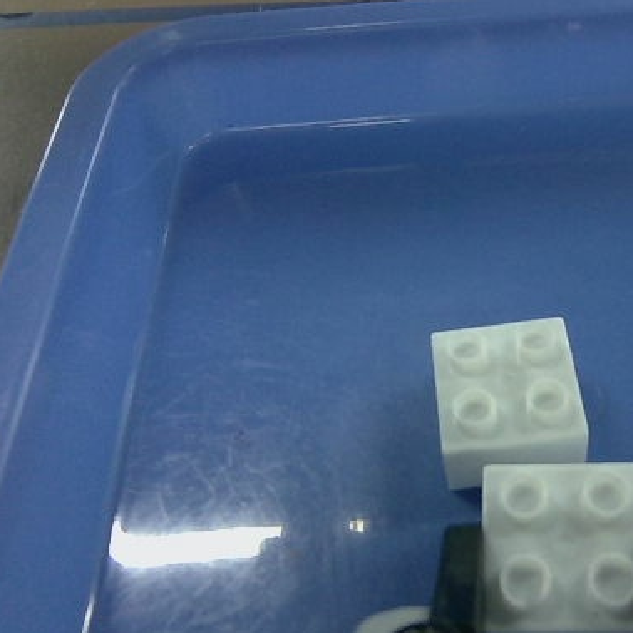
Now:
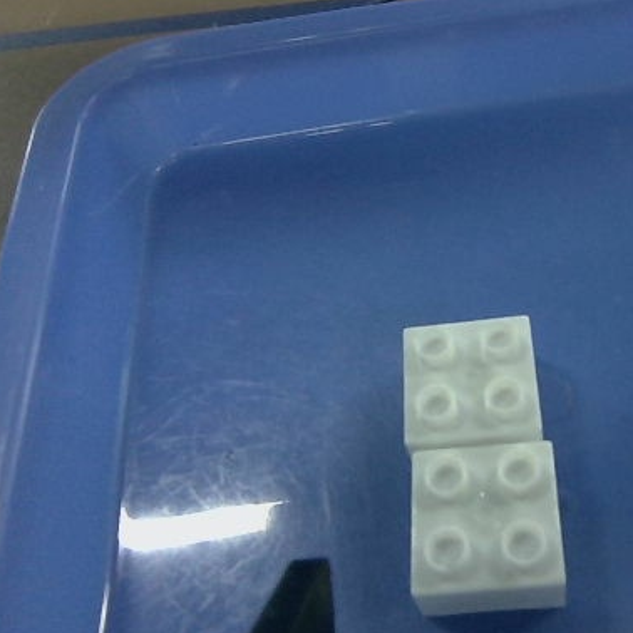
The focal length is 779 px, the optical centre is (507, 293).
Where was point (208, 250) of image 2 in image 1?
[234, 231]
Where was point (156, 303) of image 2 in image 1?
[176, 281]
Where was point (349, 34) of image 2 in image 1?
[395, 26]
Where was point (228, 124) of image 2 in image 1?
[264, 109]
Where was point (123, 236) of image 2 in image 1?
[148, 212]
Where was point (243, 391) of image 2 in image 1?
[260, 374]
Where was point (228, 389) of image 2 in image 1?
[244, 371]
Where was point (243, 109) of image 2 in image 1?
[281, 95]
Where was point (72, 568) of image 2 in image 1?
[66, 543]
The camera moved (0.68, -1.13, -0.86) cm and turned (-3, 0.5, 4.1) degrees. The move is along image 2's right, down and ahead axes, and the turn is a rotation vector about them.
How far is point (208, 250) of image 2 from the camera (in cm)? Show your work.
In image 1: (234, 231)
Lens distortion: small
Without the rotation = (234, 231) rotated by (3, -0.5, -4.1) degrees = (220, 210)
Shift in y = 210 - 250 = -40 px
Pixels from centre = 210 - 293 = -83 px
Depth = (focal length * move down - pixels from centre * move ahead) / shift = (779 * (-1.13) - (-83) * (-0.86)) / (-40) = (-880.27 - 71.38) / (-40) = -951.65 / (-40) = 23.8 cm
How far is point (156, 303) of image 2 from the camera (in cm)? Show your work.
In image 1: (176, 281)
Lens distortion: small
Without the rotation = (176, 281) rotated by (3, -0.5, -4.1) degrees = (166, 264)
Shift in y = 264 - 303 = -39 px
Pixels from centre = 264 - 293 = -29 px
Depth = (focal length * move down - pixels from centre * move ahead) / shift = (779 * (-1.13) - (-29) * (-0.86)) / (-39) = (-880.27 - 24.94) / (-39) = -905.21 / (-39) = 23.2 cm
